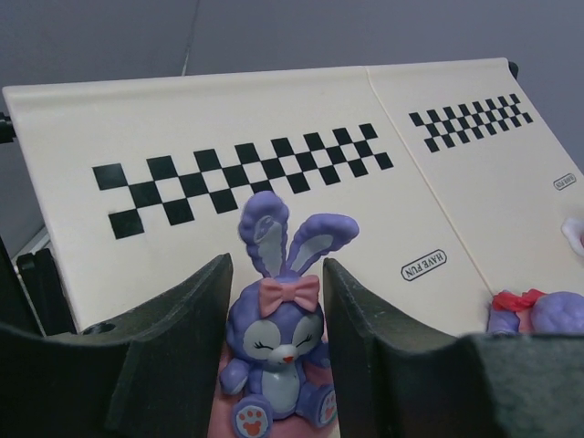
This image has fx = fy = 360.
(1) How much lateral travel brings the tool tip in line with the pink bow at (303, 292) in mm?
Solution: 10 to the right
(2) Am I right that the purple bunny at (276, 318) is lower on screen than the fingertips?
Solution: yes
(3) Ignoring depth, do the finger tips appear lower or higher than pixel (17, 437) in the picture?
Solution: higher
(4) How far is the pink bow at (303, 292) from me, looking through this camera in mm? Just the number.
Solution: 122
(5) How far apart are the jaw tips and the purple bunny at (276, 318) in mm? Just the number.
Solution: 32
